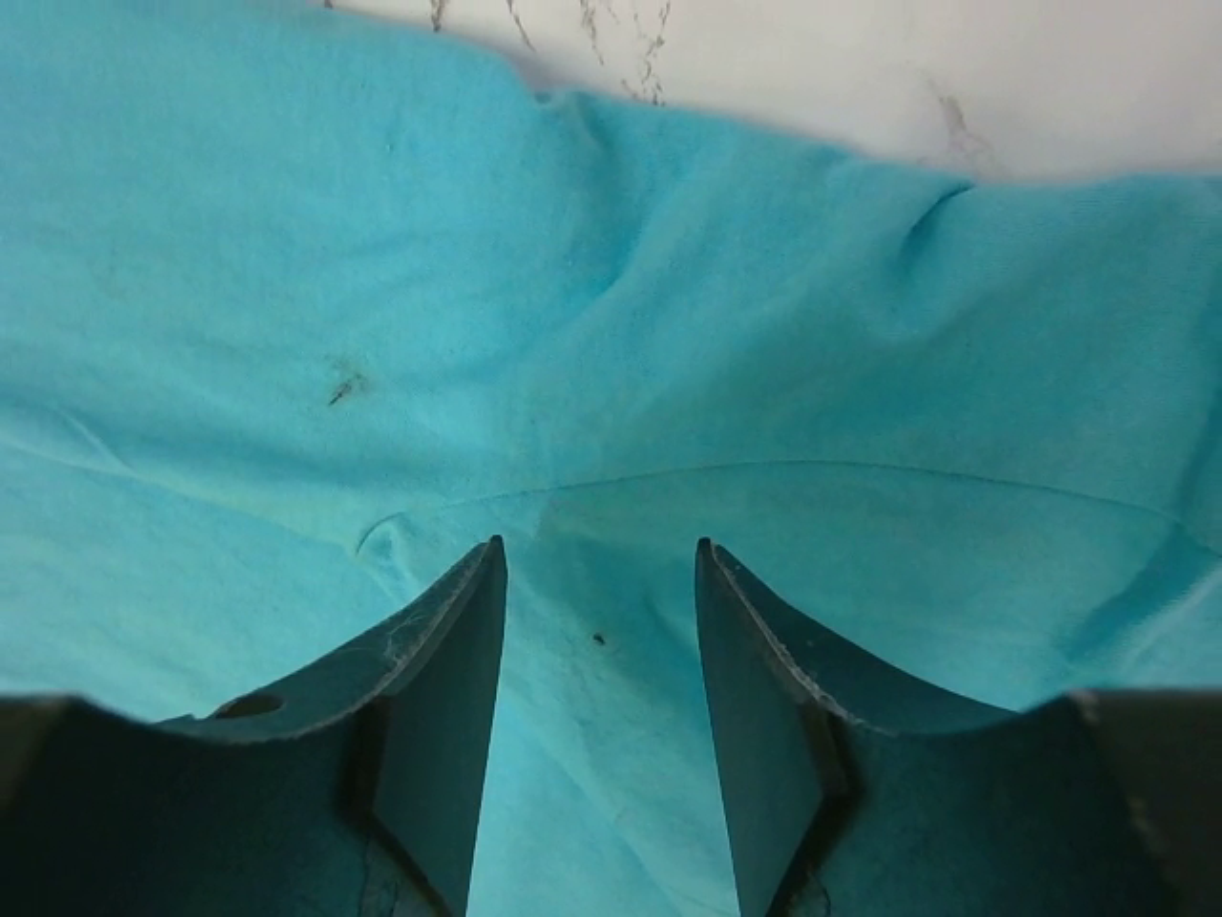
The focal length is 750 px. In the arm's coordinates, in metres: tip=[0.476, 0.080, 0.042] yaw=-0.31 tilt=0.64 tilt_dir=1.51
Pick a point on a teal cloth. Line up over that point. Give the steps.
Teal cloth: pixel (363, 306)
Spot straight below the gripper: (611, 537)
Error right in the image ≈ -0.061 m
Error up in the image ≈ 0.050 m
Image right, in the arm's axes = (cos(yaw), sin(yaw)) = (cos(-0.31), sin(-0.31)) = (0.952, -0.305)
Image up, in the arm's axes = (-sin(yaw), cos(yaw)) = (0.305, 0.952)
Move = error right × image right + error up × image up = -0.061 × (0.952, -0.305) + 0.050 × (0.305, 0.952) = (-0.043, 0.066) m
Goal = tip + move = (0.476, 0.080) + (-0.043, 0.066) = (0.433, 0.146) m
Distance to move = √((-0.043)² + 0.066²) = 0.079 m
Lined up already (within 0.02 m)? 0.079 ≥ 0.02, so no
